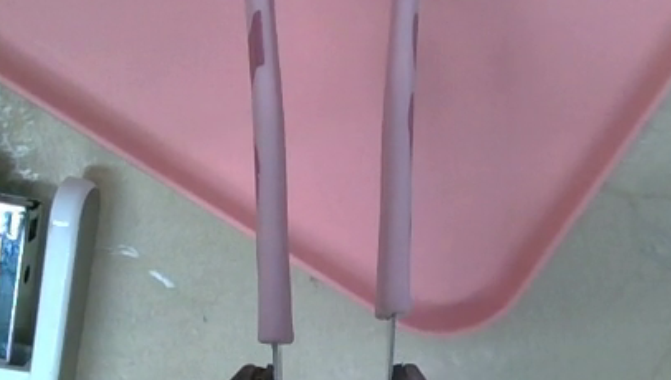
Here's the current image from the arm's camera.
Measured from the camera, the tray at <124, 5> is twenty-three centimetres away.
Measured from the camera, pixel <640, 83> is twenty-five centimetres away.
Measured from the camera, pixel <230, 337> is twenty-six centimetres away.
Measured from the camera, the pale blue stapler at <0, 319> is twenty-two centimetres away.
